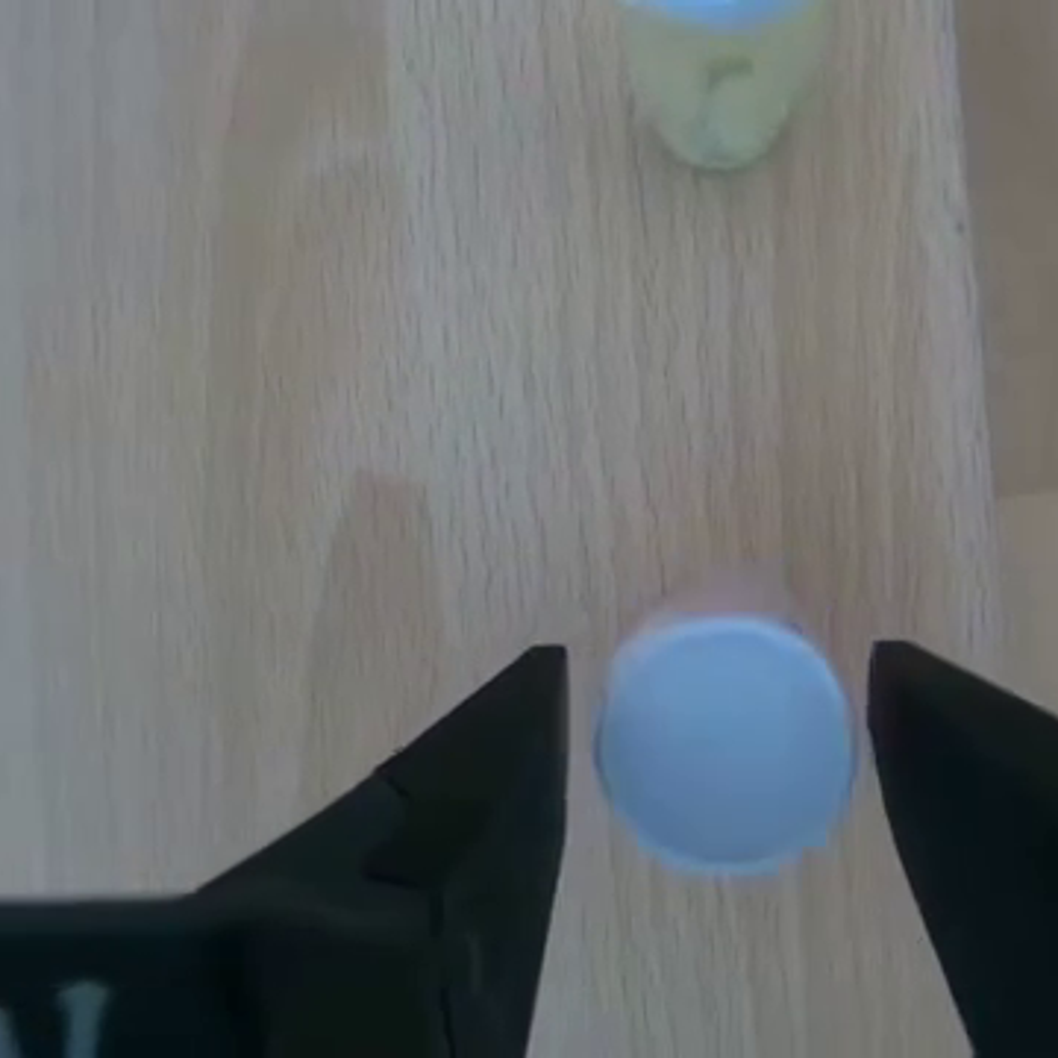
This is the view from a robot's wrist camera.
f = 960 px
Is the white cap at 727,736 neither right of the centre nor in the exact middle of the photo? No.
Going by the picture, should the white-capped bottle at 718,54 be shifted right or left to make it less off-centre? Left.
